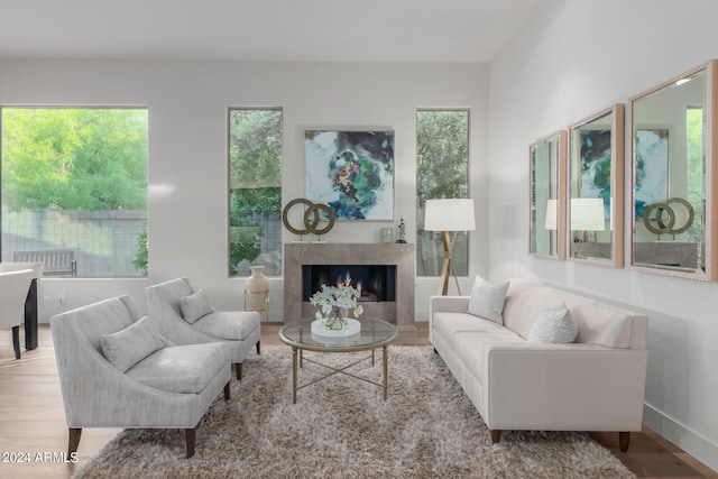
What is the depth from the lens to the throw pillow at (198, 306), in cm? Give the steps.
Edges: (180, 313), (209, 300)
Actual size parallel to the image plane: about 26.1 cm
Apparent size = sqrt((209 - 180)^2 + (313 - 300)^2) = 32 px
Focal length: about 410 px
Depth = focal length * actual size / apparent size = 410 * 26.1 / 32 = 334.4 cm
